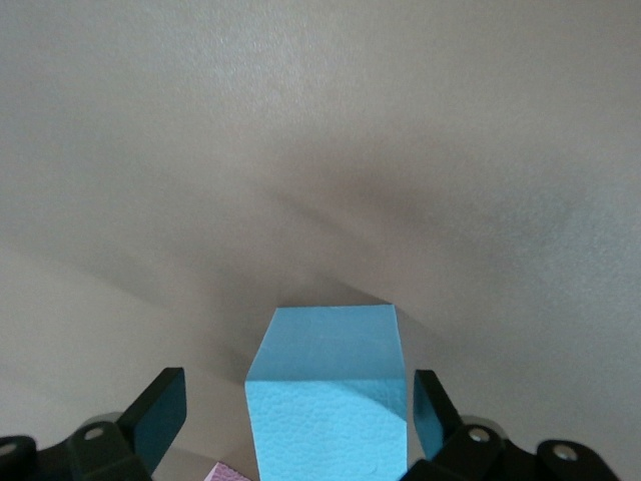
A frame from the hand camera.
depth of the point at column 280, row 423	145 millimetres
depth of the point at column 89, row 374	220 millimetres
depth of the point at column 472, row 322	192 millimetres
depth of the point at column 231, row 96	170 millimetres
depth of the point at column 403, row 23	157 millimetres
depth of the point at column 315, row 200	181 millimetres
